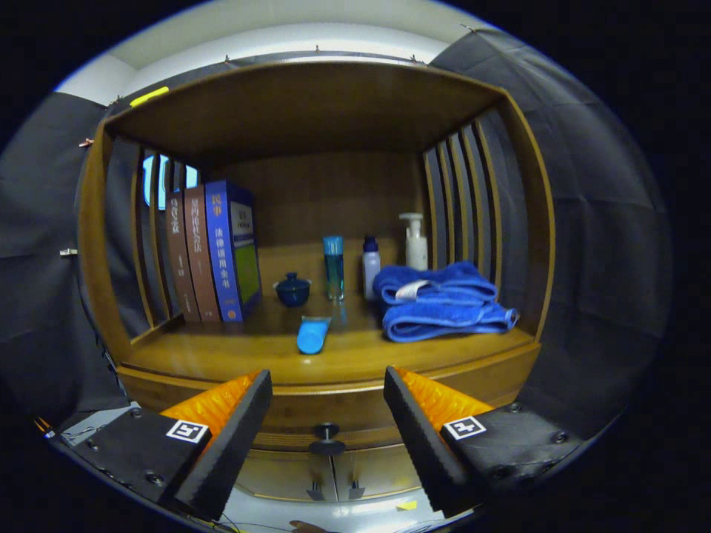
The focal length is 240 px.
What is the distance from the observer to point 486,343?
254 millimetres

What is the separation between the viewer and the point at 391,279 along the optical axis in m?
0.350

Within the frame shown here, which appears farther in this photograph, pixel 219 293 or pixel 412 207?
pixel 412 207

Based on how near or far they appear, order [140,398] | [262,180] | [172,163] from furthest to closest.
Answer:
[262,180]
[172,163]
[140,398]

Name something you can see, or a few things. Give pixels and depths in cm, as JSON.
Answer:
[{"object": "blue tube", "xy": [313, 334], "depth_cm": 27.9}, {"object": "flat countertop", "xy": [261, 355], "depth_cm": 25.6}, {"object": "small dark blue lidded cup", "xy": [292, 289], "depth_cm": 43.1}, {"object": "white pump bottle", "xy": [415, 240], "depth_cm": 46.1}, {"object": "drawer", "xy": [298, 418], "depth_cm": 19.9}, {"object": "tall teal bottle", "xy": [333, 266], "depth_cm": 46.4}]

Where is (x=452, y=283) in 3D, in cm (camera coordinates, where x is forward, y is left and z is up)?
(31.3, -13.3, -2.5)

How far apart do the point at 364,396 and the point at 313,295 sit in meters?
0.342

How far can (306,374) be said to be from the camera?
22.0 cm

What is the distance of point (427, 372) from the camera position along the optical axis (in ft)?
0.723

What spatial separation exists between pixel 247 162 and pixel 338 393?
54.6cm

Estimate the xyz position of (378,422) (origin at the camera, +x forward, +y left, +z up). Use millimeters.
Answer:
(210, -31, -191)

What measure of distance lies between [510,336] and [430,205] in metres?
0.362

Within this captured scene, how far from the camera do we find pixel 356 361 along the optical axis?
0.811 ft

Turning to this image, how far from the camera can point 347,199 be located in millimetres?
522

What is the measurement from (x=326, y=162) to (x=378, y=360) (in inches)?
18.54

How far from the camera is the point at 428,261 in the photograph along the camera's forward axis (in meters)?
0.515

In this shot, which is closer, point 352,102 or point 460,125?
point 352,102

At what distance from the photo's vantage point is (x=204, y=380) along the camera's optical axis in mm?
191
